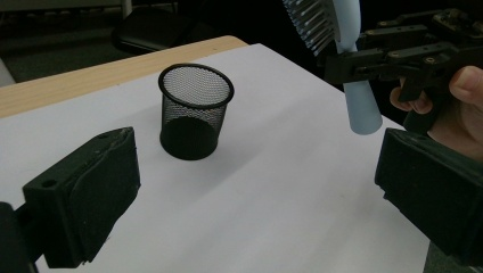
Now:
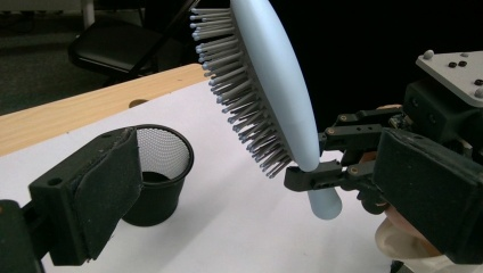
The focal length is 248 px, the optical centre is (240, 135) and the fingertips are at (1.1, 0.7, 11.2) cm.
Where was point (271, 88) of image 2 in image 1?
out of view
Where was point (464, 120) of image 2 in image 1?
out of view
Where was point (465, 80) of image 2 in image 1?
out of view
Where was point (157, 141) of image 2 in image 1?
[198, 79]
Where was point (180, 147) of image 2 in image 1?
[220, 81]
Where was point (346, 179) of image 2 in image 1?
[387, 63]
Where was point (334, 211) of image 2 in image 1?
[373, 122]
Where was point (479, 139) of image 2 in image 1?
out of view
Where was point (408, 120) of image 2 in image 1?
[455, 12]
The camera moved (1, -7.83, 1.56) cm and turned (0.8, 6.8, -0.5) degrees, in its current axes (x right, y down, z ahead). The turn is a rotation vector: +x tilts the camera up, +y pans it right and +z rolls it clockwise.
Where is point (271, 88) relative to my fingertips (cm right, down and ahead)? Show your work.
In image 1: out of view, so can't triangulate
Depth ≈ 12.6 cm
Right of the camera = (x − centre x) × depth / focal length = (271 − 240) × 12.6 / 248 = 1.6 cm
Down from the camera = (y − centre y) × depth / focal length = (88 − 135) × 12.6 / 248 = -2.4 cm
From the fingertips = (right, down, depth) − fingertips = (1.6, -2.4, 12.6) − (1.1, 0.7, 11.2) = (0.5, -3.1, 1.4) cm
If I closed now, would that point be between the fingertips? no
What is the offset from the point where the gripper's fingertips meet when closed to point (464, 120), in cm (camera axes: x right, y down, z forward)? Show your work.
In image 1: out of view, so can't triangulate
Depth ≈ 15.0 cm
Right of the camera ≈ 13.7 cm
Down from the camera ≈ -1.0 cm
From the fingertips = (right, down, depth) − fingertips = (13.7, -1.0, 15.0) − (1.1, 0.7, 11.2) = (12.6, -1.7, 3.8) cm
If I closed now, would that point be between the fingertips? no
